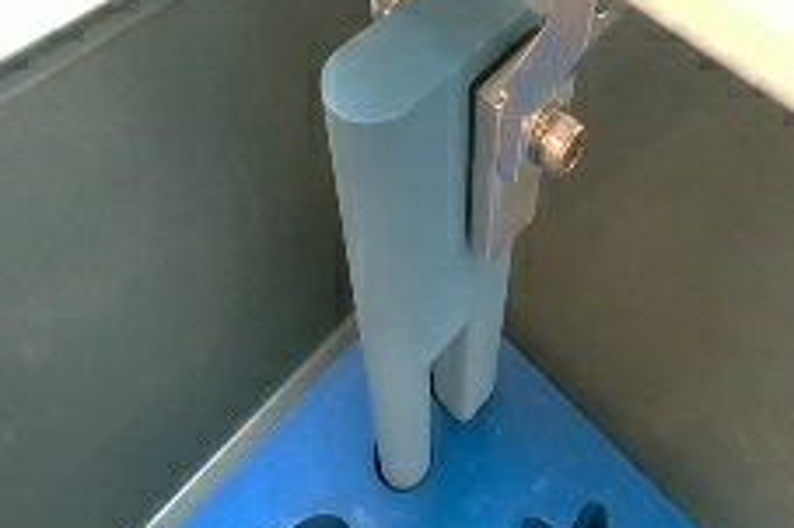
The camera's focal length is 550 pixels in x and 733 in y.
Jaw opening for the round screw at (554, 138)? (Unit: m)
0.011 m
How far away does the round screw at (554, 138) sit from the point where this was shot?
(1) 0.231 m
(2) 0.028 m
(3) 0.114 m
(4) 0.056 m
3
